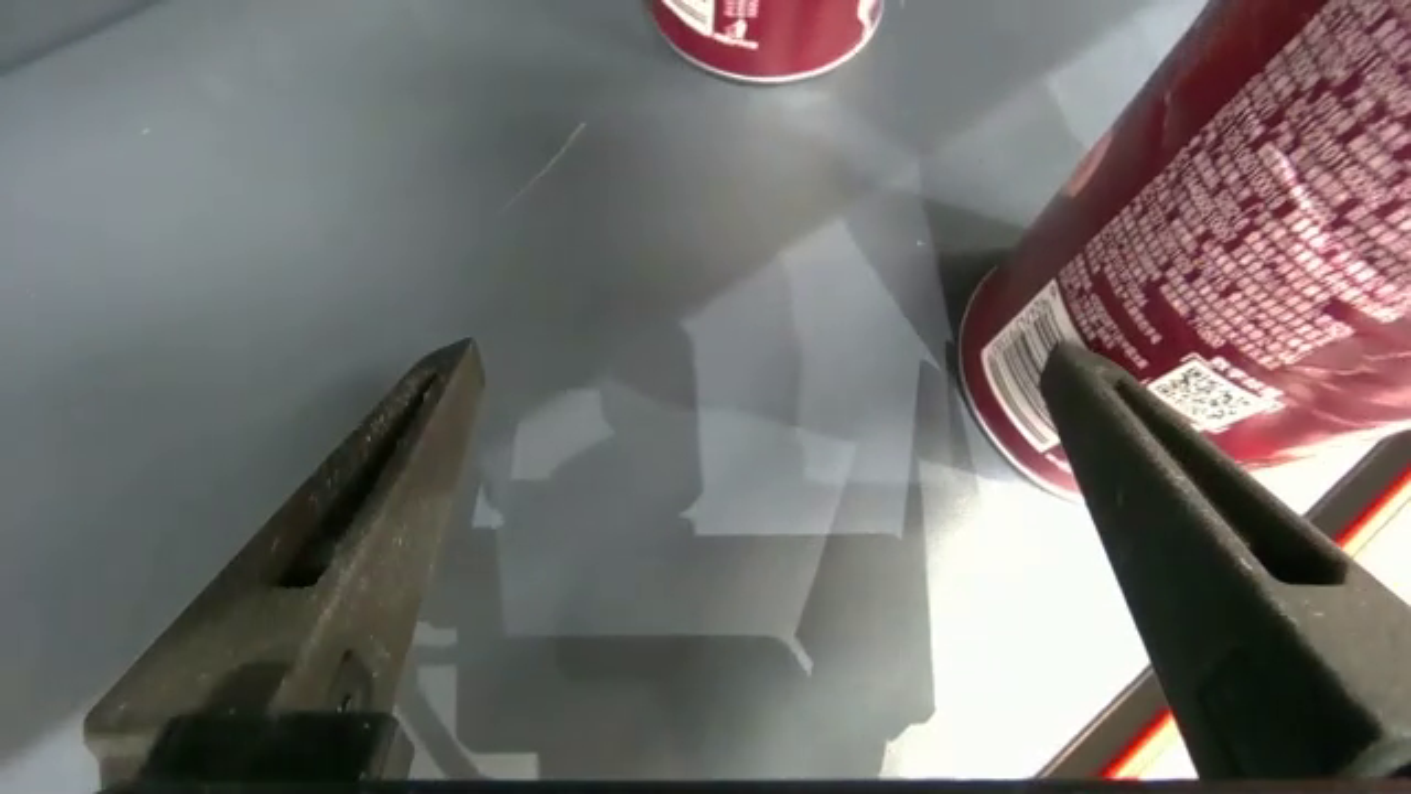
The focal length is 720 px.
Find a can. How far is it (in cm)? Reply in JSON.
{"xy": [752, 40], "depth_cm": 16.8}
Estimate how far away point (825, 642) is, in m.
0.139
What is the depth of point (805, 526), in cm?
14.6
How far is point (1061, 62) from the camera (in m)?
0.195
